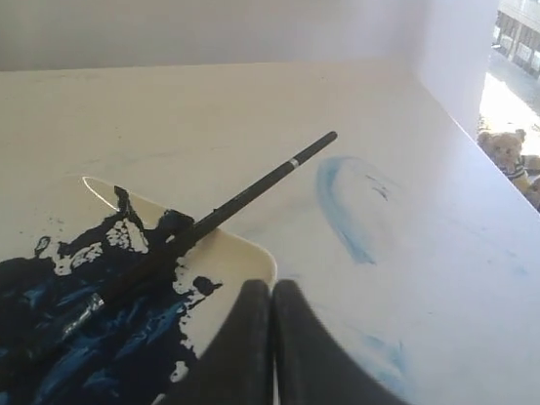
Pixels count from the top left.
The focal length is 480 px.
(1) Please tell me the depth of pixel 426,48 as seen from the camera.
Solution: Depth: 77 cm.
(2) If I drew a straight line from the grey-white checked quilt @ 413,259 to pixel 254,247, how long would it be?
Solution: No grey-white checked quilt in view, so I can't say.
